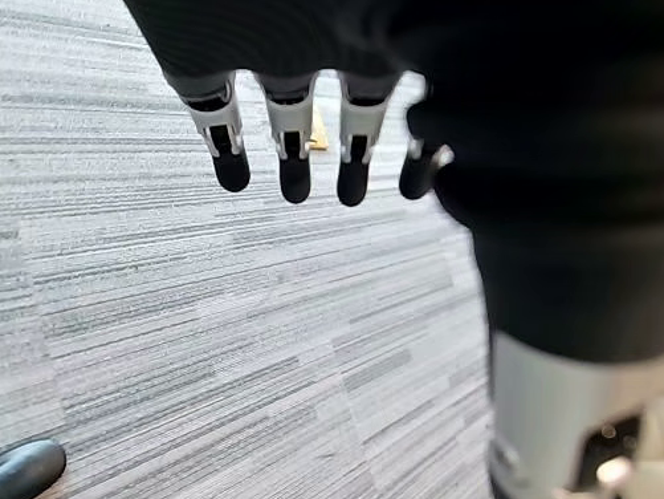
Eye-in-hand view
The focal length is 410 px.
Camera-to-point (68,498) range, in centimeters? No need to be exact. About 51 cm.
If I'm looking through this camera, how far away is point (403,357), in centimeters? No need to be exact. About 86 cm.
is point (430,316) nearer to camera compared to point (35,173)
Return a boolean. False
Depth of point (163,477) from the viewer, in centimeters? No need to be exact. About 57 cm.
Please report the distance between the lens and point (60,149). I need it in centimeters. No need to be exact. About 59 cm.
Depth estimate for point (577,498), please. I need it in centimeters. No need to be exact. About 7 cm.
